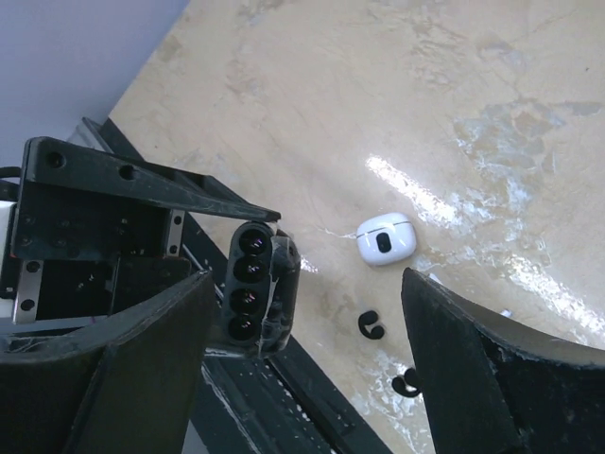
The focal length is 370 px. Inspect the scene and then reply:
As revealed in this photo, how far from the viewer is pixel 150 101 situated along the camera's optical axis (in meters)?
0.57

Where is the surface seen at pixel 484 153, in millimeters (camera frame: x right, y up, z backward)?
(160, 72, -339)

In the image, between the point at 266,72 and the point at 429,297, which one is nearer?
the point at 429,297

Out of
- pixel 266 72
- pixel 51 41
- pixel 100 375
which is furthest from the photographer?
pixel 51 41

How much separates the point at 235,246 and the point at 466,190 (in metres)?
0.24

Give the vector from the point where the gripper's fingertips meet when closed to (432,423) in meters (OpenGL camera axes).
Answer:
(0.038, -0.039, 0.040)

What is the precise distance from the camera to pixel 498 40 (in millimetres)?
357

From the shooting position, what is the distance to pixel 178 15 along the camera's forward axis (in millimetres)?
622

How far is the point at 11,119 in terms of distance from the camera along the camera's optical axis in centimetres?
56.8

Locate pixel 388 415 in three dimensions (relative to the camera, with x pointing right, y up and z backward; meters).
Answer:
(0.069, -0.161, -0.325)

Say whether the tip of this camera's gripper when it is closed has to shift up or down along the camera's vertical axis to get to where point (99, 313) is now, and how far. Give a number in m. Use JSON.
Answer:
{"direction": "down", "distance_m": 0.029}

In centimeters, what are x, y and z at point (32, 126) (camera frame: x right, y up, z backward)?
(-44.7, 17.2, -59.2)

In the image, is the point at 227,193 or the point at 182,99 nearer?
the point at 227,193

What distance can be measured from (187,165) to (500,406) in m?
0.49

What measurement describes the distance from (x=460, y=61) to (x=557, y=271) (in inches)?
8.69

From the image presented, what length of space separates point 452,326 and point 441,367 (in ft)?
0.05

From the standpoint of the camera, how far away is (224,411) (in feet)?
1.27

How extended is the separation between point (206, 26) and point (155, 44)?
0.13 metres

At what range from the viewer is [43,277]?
19.4 centimetres

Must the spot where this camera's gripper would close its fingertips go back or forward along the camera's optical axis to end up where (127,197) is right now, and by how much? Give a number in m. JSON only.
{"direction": "forward", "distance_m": 0.060}

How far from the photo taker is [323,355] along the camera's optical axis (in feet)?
1.19

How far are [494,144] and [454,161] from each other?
0.123 ft

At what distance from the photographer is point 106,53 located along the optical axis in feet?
1.94

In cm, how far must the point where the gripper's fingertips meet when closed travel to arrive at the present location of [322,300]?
23.2

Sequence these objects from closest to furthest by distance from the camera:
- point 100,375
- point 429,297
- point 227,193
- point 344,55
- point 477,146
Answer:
point 100,375
point 429,297
point 227,193
point 477,146
point 344,55

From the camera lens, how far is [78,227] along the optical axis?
198 millimetres

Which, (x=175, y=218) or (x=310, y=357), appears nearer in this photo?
(x=175, y=218)
